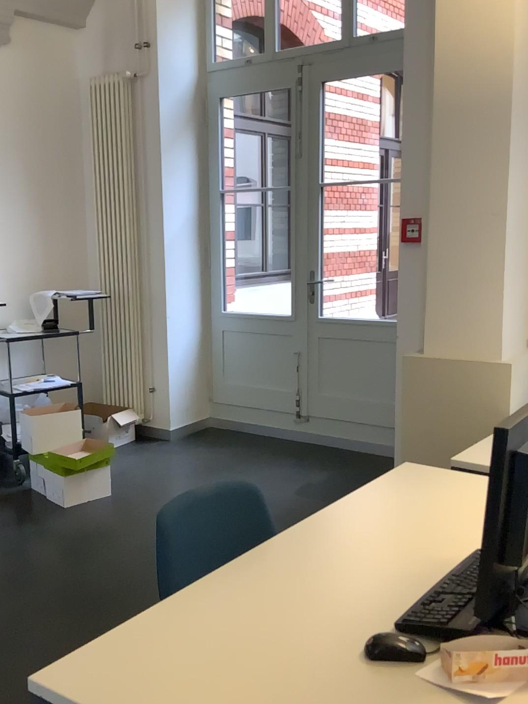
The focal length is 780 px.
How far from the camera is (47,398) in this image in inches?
184

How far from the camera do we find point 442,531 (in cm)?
206

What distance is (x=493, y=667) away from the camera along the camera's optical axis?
140 cm

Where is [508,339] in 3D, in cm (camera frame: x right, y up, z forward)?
(107, 6, 350)

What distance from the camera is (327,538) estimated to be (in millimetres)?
2033

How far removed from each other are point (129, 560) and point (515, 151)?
8.29 ft

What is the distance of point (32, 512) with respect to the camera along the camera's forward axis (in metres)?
4.28

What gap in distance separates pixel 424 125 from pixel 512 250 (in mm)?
1105

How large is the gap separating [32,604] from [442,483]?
5.88 feet

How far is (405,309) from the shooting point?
441 centimetres

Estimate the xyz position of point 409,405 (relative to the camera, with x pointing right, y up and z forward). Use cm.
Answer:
(65, -24, 354)

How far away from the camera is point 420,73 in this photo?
4269mm

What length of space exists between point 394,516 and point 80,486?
2.62 metres

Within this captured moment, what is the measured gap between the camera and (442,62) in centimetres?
325

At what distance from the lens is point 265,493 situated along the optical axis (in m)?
4.69

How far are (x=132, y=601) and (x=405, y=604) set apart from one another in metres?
1.87

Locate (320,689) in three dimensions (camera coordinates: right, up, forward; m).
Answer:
(0.10, -0.58, 1.36)
